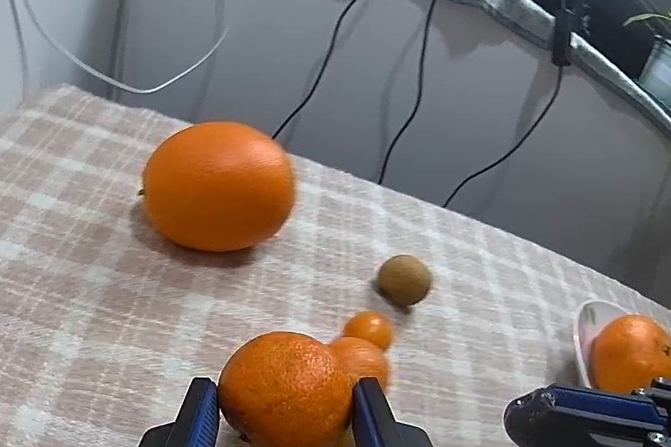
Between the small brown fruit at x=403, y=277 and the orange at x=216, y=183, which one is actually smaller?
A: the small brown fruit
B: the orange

A: the small brown fruit

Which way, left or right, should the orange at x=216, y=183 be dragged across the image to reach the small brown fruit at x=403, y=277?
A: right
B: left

A: right

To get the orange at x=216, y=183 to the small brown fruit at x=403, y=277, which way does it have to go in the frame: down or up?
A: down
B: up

A: down

